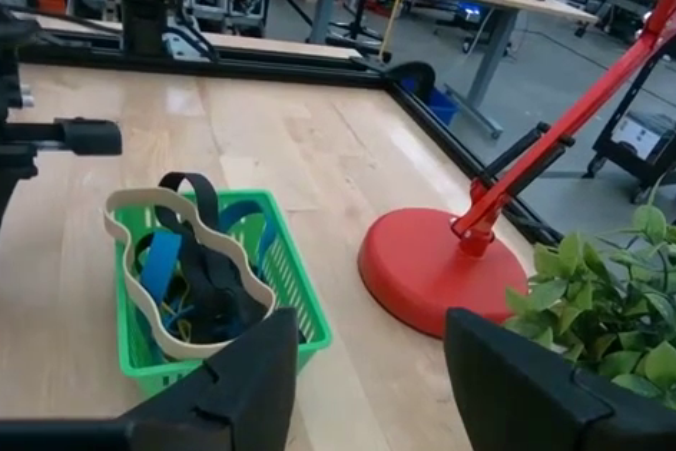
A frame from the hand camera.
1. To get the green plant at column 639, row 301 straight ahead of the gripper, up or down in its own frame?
Move the gripper down.
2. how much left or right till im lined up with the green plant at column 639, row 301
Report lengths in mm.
Looks like 148 millimeters to the right.
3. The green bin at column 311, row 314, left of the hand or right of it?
The green bin at column 311, row 314? left.
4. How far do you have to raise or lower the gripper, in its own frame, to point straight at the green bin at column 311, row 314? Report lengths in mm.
It's 83 millimeters down in the gripper's frame.
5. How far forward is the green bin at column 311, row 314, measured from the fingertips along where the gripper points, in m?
0.153 meters.
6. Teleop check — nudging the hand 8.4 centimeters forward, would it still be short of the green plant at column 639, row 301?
Yes
